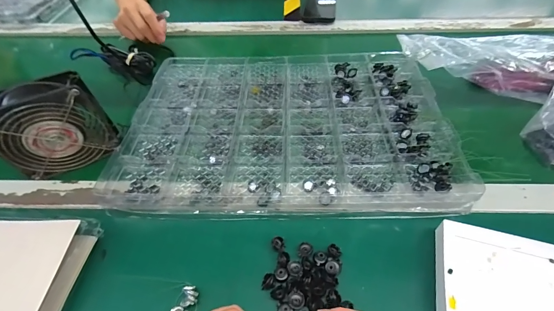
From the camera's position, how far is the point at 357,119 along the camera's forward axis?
0.431m

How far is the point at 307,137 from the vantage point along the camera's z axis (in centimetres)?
41.1

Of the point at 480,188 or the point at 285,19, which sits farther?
the point at 285,19

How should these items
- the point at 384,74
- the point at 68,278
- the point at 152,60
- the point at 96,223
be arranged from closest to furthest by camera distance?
the point at 68,278 < the point at 96,223 < the point at 384,74 < the point at 152,60

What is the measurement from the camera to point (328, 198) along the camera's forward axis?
344 mm

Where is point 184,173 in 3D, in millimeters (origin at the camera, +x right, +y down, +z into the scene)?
(-117, 24, 371)

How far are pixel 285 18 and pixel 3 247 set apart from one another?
0.657 m

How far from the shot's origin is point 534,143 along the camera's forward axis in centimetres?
40.0

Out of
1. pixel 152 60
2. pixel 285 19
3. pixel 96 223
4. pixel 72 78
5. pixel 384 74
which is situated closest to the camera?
pixel 96 223

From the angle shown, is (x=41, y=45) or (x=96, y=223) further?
(x=41, y=45)

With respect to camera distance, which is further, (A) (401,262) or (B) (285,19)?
(B) (285,19)

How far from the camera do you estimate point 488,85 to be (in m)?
0.489

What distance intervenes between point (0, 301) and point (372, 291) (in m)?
0.424

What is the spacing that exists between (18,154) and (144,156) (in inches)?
5.68

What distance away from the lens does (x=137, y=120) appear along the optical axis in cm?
43.8

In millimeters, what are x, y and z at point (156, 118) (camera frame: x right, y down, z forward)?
(-187, -57, 458)

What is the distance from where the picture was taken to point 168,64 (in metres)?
0.547

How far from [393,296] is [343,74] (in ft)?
1.157

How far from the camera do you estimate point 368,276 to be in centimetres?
29.7

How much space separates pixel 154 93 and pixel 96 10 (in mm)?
684

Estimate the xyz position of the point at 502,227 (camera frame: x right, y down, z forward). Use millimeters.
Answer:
(270, 86, 334)

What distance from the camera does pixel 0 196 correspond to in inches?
15.35

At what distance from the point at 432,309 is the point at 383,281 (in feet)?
0.163
